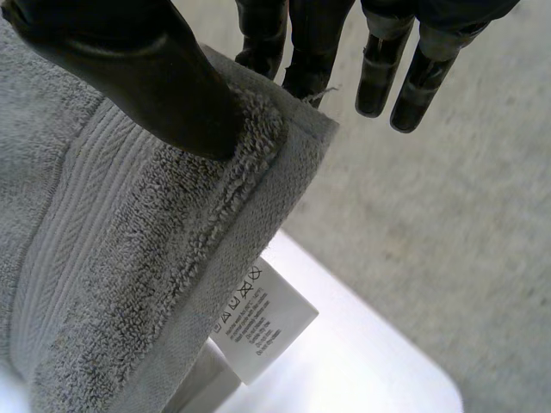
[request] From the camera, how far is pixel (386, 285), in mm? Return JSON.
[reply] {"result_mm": 667}
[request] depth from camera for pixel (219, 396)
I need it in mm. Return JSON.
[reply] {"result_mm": 424}
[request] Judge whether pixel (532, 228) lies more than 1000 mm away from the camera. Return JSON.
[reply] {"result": false}
